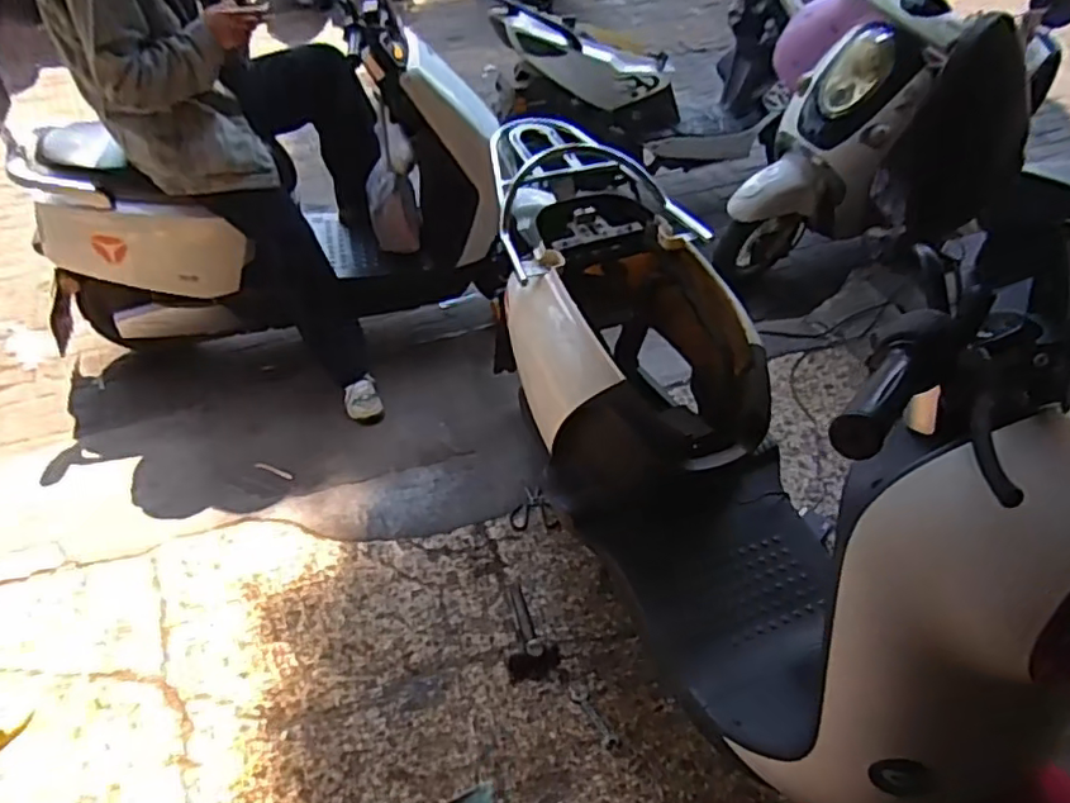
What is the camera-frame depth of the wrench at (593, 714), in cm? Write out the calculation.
Edges: (569, 686), (617, 749)
True span across the line of sight ~ 16.3 cm
Span in pixels = sqrt((617 - 569)**2 + (749 - 686)**2) = 79 px
Focal length ~ 720 px
Distance from the camera = focal length * true span / span in pixels = 720 * 16.3 / 79 = 148.6 cm
